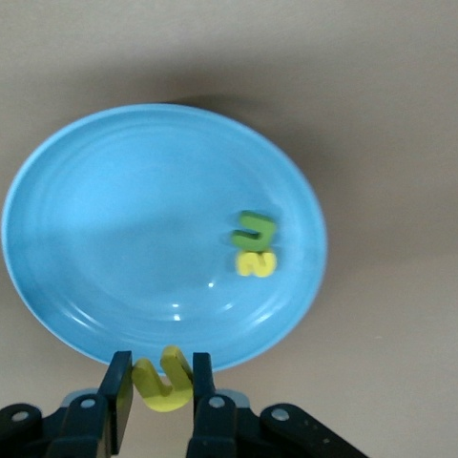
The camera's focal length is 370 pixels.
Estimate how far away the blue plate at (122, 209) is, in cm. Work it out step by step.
Actual size ≈ 19.2 cm
Edges: (2, 224), (325, 245)
Apparent size = √((325 - 2)² + (245 - 224)²) = 324 px
Depth = focal length · actual size / apparent size = 370 · 19.2 / 324 = 21.9 cm
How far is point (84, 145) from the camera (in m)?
0.207
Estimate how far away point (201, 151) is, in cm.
21.2
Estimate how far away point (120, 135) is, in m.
0.206
